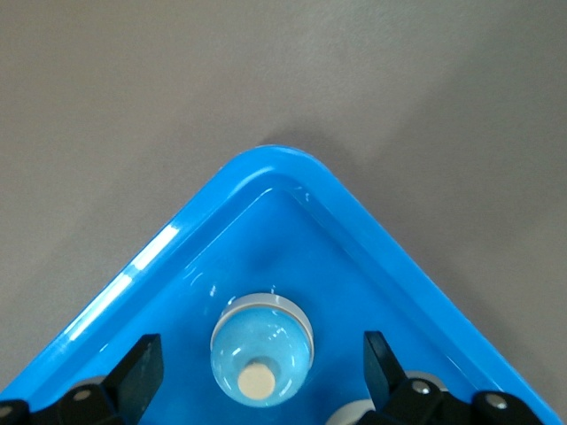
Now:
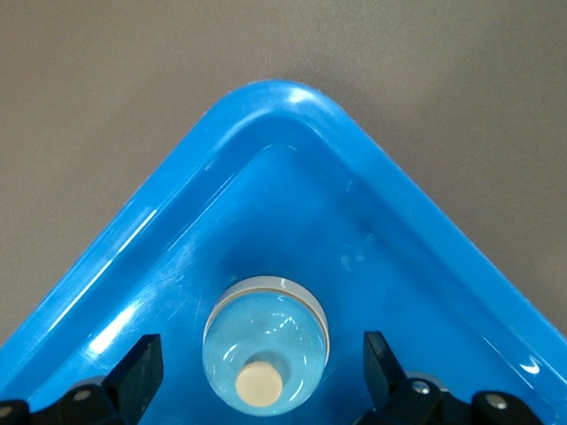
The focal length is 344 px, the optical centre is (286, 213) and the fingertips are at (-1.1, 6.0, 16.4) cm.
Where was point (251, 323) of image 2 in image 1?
[251, 332]
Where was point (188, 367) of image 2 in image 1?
[196, 366]
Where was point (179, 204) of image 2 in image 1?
[196, 236]
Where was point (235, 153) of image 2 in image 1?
[242, 197]
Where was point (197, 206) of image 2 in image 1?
[209, 236]
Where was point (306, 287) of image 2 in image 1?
[297, 303]
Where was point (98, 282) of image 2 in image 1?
[125, 297]
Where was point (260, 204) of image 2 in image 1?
[259, 236]
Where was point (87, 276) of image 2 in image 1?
[115, 293]
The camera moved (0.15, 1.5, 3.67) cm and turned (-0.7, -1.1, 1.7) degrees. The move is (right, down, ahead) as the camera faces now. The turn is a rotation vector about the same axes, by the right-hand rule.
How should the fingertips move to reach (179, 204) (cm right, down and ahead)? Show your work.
Match in image 1: (196, 236)
Lens distortion: small
Without the rotation = (196, 236) rotated by (0.7, 1.1, -1.7) degrees = (204, 234)
Parallax in y = 234 - 204 = 30 px
Pixels from centre = 234 - 213 = 21 px
Depth = (focal length * move down - pixels from centre * move ahead) / parallax = (344 * 1.5 - 21 * 3.67) / 30 = (516 - 77.07) / 30 = 438.93 / 30 = 14.6 cm
Right of the camera = (x - centre x) * depth / focal length = (179 - 286) * 14.6 / 344 = -4.5 cm
Down from the camera = (y - centre y) * depth / focal length = (204 - 213) * 14.6 / 344 = -0.4 cm
From the fingertips = (right, down, depth) - fingertips = (-4.5, -0.4, 14.6) - (-1.1, 6.0, 16.4) = (-3.4, -6.4, -1.8) cm
Between the fingers? no
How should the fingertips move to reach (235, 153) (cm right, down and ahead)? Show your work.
Match in image 1: (242, 197)
Lens distortion: small
Without the rotation = (242, 197) rotated by (0.7, 1.1, -1.7) degrees = (248, 194)
Parallax in y = 194 - 153 = 41 px
Pixels from centre = 194 - 213 = -19 px
Depth = (focal length * move down - pixels from centre * move ahead) / parallax = (344 * 1.5 - (-19) * 3.67) / 41 = (516 - (-69.73)) / 41 = 585.73 / 41 = 14.3 cm
Right of the camera = (x - centre x) * depth / focal length = (235 - 286) * 14.3 / 344 = -2.1 cm
Down from the camera = (y - centre y) * depth / focal length = (153 - 213) * 14.3 / 344 = -2.5 cm
From the fingertips = (right, down, depth) - fingertips = (-2.1, -2.5, 14.3) - (-1.1, 6.0, 16.4) = (-1.0, -8.5, -2.1) cm
Between the fingers? no
